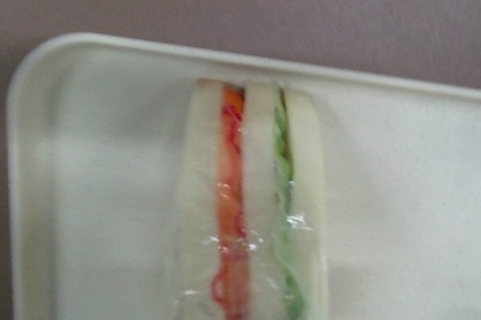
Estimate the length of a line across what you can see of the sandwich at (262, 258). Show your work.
Real size ≈ 4.8 cm
Opposite edges: (175, 256), (324, 260)
Size in the image = sqrt((324 - 175)^2 + (260 - 256)^2) = 149 px
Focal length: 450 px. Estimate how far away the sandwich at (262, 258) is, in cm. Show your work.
Distance from the camera = focal length * real size / size in the image = 450 * 4.8 / 149 = 14.5 cm
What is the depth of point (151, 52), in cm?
18.3
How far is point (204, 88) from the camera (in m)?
0.176
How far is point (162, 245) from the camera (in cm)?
20.3
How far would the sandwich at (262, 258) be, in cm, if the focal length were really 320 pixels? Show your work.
Distance from the camera = focal length * real size / size in the image = 320 * 4.8 / 149 = 10.3 cm
